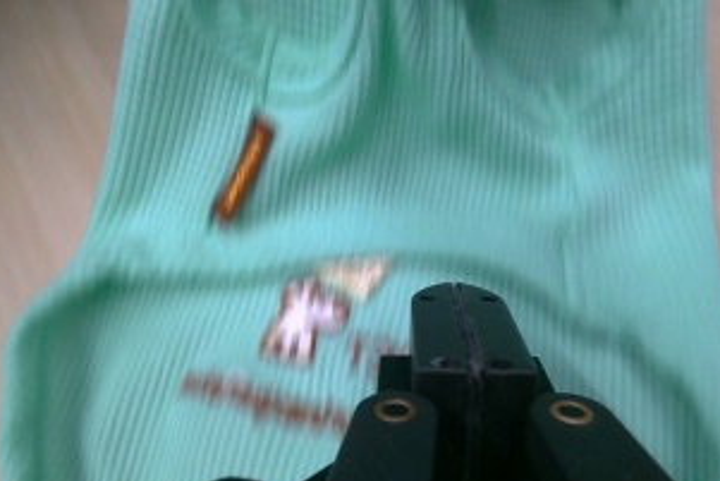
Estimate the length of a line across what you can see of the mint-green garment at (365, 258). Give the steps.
Actual size ≈ 19.6 cm
Edge pixels: (42, 296), (714, 219)
Size in the image = sqrt((714 - 42)^2 + (296 - 219)^2) = 676 px
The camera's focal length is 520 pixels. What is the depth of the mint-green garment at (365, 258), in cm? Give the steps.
Depth = focal length * actual size / size in the image = 520 * 19.6 / 676 = 15.1 cm
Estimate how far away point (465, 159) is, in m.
0.159
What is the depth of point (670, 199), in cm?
14.5
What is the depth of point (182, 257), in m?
0.156
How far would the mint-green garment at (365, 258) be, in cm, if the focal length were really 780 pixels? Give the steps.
Depth = focal length * actual size / size in the image = 780 * 19.6 / 676 = 22.6 cm
